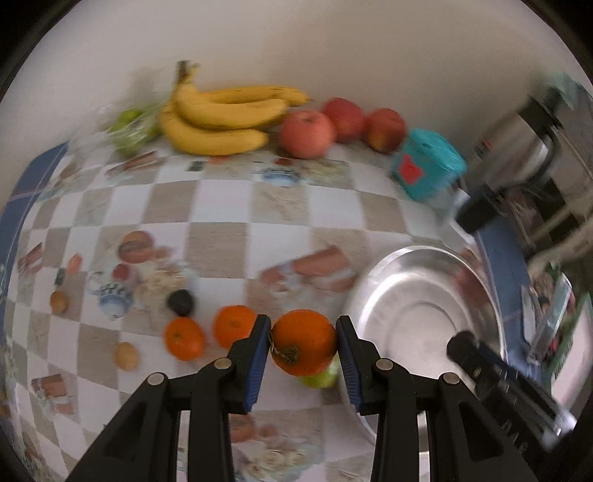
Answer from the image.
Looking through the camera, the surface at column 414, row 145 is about 25 cm away.
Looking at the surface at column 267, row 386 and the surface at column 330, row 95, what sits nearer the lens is the surface at column 267, row 386.
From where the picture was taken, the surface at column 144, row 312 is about 18 cm away.
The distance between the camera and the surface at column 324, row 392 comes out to 18 cm.
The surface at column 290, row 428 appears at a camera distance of 16 cm.
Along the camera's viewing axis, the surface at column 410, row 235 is 27 cm out.
